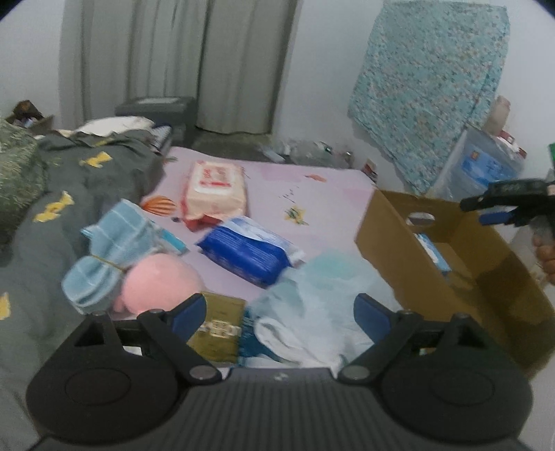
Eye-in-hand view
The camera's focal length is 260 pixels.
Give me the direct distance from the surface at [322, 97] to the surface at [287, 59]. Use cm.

44.7 cm.

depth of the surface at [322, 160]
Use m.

1.862 m.

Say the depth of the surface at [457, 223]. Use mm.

493 mm.

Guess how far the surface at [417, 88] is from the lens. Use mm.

1175 mm.

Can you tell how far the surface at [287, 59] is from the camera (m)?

1.805 m.

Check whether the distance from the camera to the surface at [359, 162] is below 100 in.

Yes.

